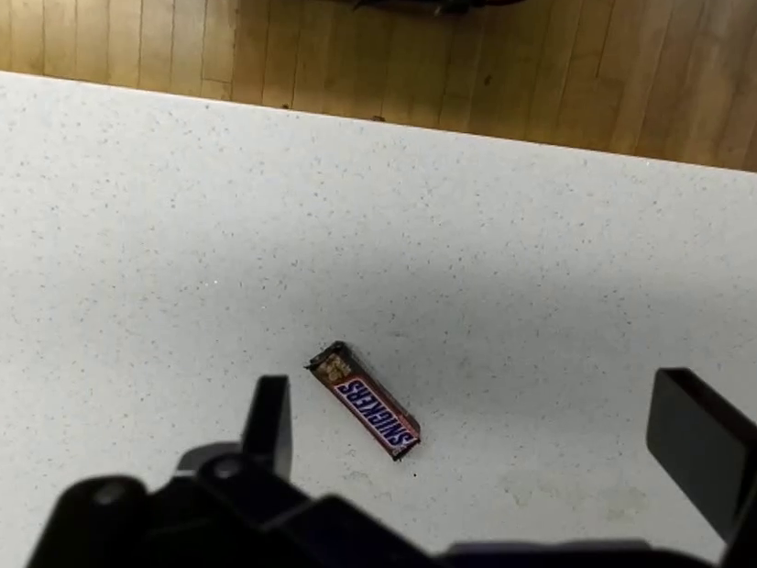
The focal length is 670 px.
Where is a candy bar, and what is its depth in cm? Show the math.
Pixel: (365, 401)
Endpoints: (321, 351), (413, 447)
Size in pixels = √((413 - 321)² + (447 - 351)²) = 133 px
Actual size ≈ 11.2 cm
Depth = focal length · actual size / size in pixels = 670 · 11.2 / 133 = 56.4 cm
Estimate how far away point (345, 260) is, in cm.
51.5
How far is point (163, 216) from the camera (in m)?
0.496
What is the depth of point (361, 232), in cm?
50.9
